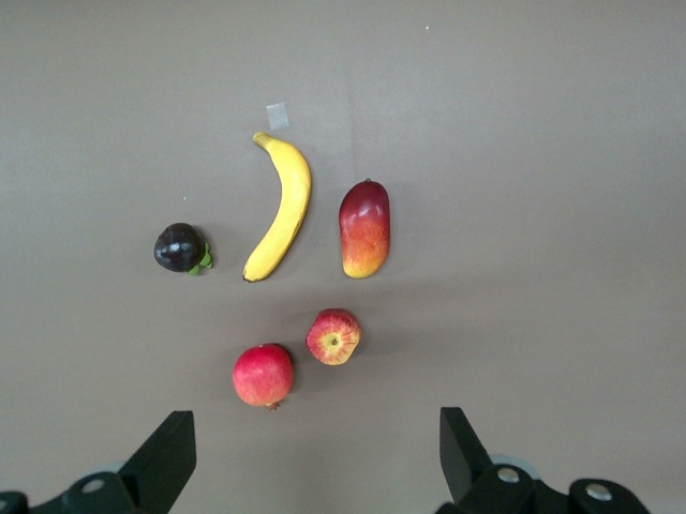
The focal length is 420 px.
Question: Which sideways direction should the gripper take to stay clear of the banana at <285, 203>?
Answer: right

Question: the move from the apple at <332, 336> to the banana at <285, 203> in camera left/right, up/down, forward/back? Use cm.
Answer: 5.8 cm to the left, 16.5 cm up, 0.0 cm forward

